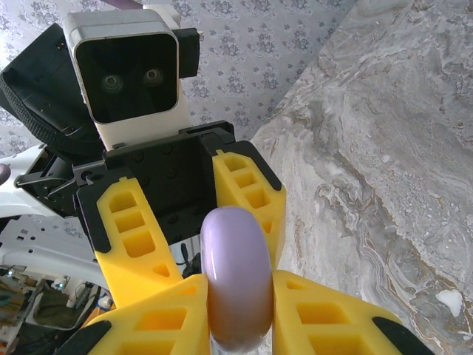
Horizontal and vertical move so the jaws point at the case @ (236,281)?
left: 0.1 cm / up: 1.2 cm
